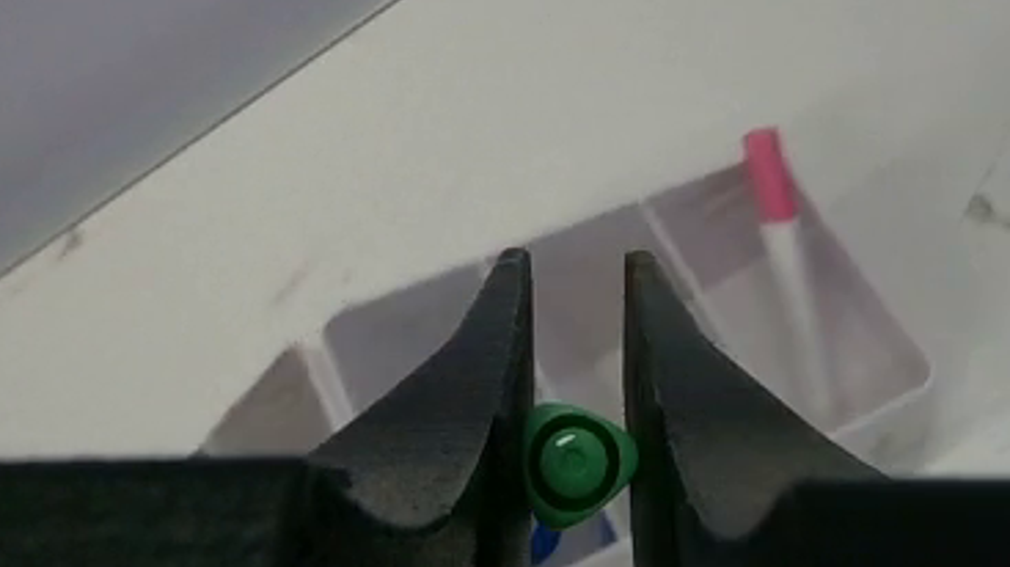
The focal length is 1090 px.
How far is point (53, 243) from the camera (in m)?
0.530
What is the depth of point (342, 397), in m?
0.295
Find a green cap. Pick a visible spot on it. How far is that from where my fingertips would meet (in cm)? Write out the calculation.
Where the fingertips would meet: pixel (584, 260), depth ≈ 14.9 cm
Green cap: pixel (582, 458), depth ≈ 10.7 cm
Ahead = object depth - fingertip depth = 10.7 - 14.9 = -4.2 cm
Right of the fingertips ≈ 0.0 cm
Down from the fingertips ≈ 1.5 cm
Straight-line distance = √(ahead² + right² + down²) = √((-4.2)² + 0.0² + 1.5²) = 4.5 cm
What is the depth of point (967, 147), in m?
0.416
